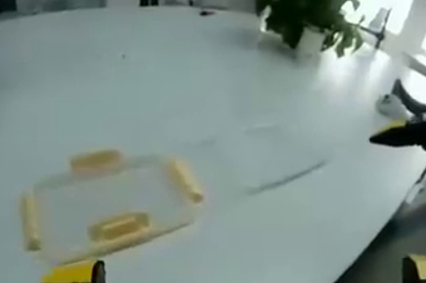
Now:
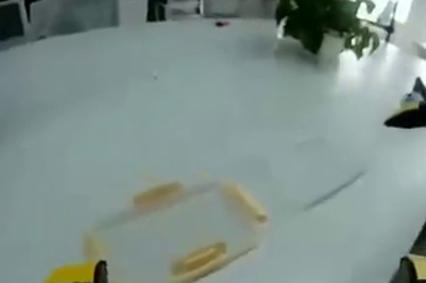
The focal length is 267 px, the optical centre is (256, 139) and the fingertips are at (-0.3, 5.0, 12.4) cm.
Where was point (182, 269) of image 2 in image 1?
[100, 235]
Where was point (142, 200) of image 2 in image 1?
[79, 165]
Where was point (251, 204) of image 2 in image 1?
[187, 182]
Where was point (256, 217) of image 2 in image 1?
[191, 195]
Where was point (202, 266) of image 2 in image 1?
[123, 235]
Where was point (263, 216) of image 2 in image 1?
[199, 195]
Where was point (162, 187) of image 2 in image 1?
[99, 153]
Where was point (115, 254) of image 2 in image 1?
[46, 214]
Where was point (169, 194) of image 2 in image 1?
[108, 163]
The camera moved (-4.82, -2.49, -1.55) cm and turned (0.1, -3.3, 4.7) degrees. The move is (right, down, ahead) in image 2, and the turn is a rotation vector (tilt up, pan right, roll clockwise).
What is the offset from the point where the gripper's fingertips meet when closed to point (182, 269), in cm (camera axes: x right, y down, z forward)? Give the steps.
Same point in image 1: (100, 235)
Lens distortion: too large to triangulate
Estimated depth: about 21.4 cm
Right of the camera: about -6.7 cm
Down from the camera: about 11.8 cm
From the fingertips = (right, down, depth) - fingertips = (-6.7, 11.8, 21.4) - (-0.3, 5.0, 12.4) = (-6.4, 6.8, 9.0) cm
Would closing now pinch that exact spot? no
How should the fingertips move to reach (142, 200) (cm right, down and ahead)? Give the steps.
Same point in image 1: (79, 165)
Lens distortion: too large to triangulate
Estimated depth: about 26.8 cm
Right of the camera: about -12.5 cm
Down from the camera: about 6.8 cm
From the fingertips = (right, down, depth) - fingertips = (-12.5, 6.8, 26.8) - (-0.3, 5.0, 12.4) = (-12.2, 1.8, 14.4) cm
Would closing now pinch that exact spot? no
